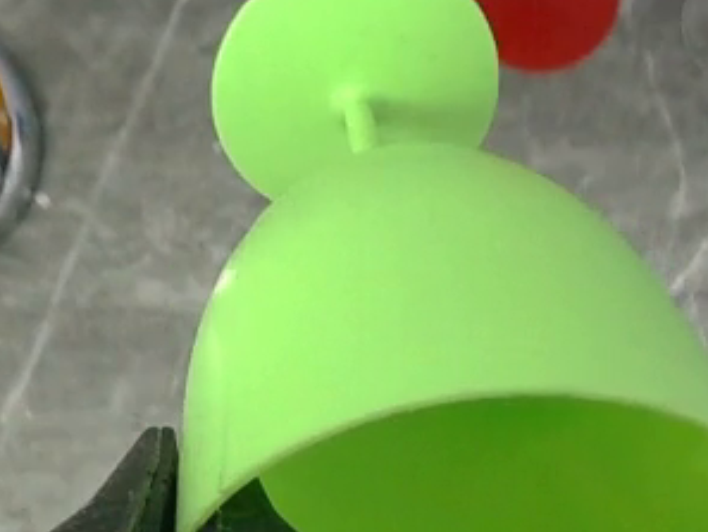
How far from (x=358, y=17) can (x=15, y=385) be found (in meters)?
0.32

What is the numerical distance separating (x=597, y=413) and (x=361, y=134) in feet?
0.32

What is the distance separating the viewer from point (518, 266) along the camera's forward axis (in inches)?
4.71

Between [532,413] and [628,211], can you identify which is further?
[628,211]

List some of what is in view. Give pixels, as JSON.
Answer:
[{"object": "green glass", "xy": [475, 349]}]

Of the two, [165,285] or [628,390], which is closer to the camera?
[628,390]

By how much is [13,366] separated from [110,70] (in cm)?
16.6

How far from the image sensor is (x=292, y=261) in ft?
0.43

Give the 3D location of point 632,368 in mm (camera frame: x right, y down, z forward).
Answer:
(30, 11, 106)

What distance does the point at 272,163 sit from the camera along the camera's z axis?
25.7cm

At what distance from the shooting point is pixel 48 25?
496mm

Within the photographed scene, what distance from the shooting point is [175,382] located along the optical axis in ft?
1.57

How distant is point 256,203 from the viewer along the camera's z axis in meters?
0.49

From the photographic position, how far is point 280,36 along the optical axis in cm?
24.1

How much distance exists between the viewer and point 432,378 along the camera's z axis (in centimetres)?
10.0

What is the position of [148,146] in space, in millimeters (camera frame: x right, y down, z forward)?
(-108, -63, 491)

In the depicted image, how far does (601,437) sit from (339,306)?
0.229ft

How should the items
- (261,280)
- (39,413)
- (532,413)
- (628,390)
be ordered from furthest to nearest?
(39,413), (532,413), (261,280), (628,390)
